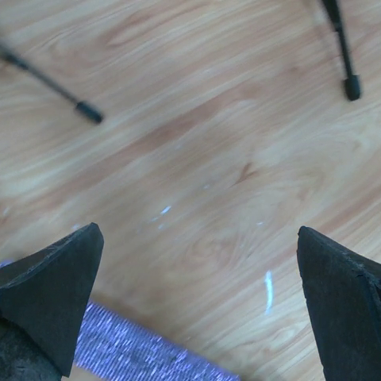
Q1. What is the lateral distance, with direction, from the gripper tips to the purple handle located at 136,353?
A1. Lining my fingers up with the purple handle located at 136,353 takes a sideways move of 4.0 centimeters left.

